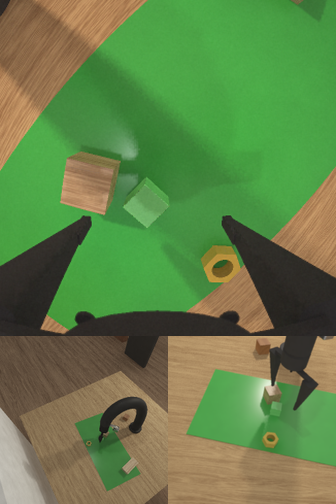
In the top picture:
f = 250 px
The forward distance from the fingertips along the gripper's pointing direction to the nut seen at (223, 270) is 5.6 cm.
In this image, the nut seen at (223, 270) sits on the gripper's right.
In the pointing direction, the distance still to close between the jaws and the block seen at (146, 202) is 3.9 cm.
